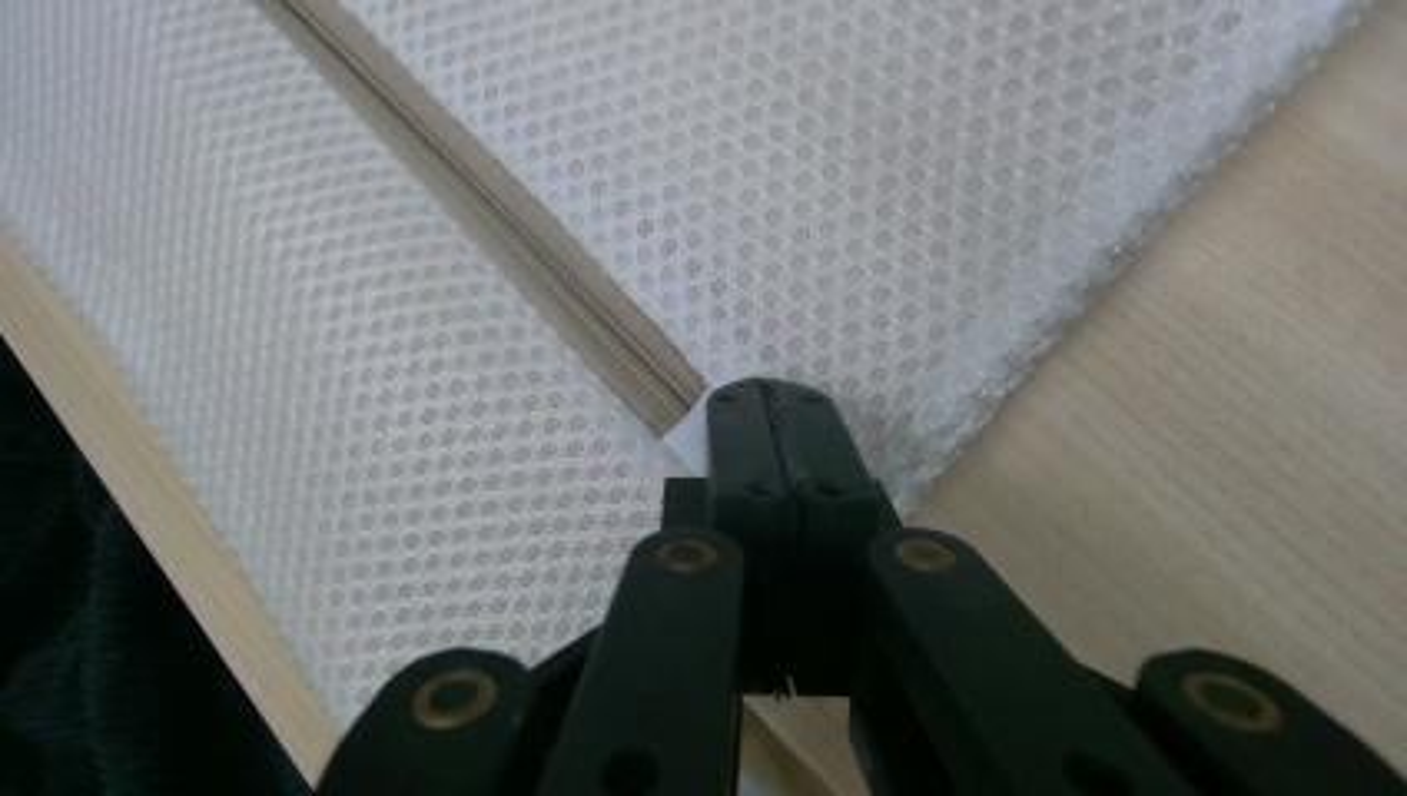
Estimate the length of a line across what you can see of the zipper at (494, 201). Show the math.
Actual size ≈ 1.3 cm
Edge pixels: (464, 230), (517, 180)
Size in pixels = √((517 - 464)² + (230 - 180)²) = 73 px
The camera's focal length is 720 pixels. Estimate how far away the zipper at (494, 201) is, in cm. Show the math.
Distance = focal length × actual size / size in pixels = 720 × 1.3 / 73 = 12.8 cm
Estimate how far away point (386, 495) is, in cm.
13.0
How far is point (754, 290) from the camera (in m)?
0.115
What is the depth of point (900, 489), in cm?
9.7
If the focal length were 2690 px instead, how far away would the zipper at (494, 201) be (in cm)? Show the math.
Distance = focal length × actual size / size in pixels = 2690 × 1.3 / 73 = 47.9 cm
